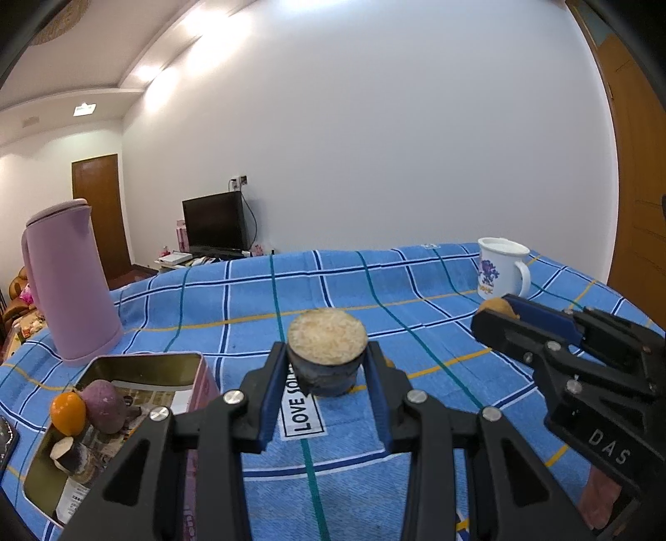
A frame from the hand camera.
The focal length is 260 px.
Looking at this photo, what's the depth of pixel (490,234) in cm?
111.3 centimeters
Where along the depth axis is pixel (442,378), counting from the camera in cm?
22.4 centimeters
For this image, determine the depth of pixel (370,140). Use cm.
124.4 centimeters
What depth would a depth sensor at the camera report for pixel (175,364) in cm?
21.0 centimeters
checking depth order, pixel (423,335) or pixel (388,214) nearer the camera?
pixel (423,335)
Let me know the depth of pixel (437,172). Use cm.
114.3 centimeters
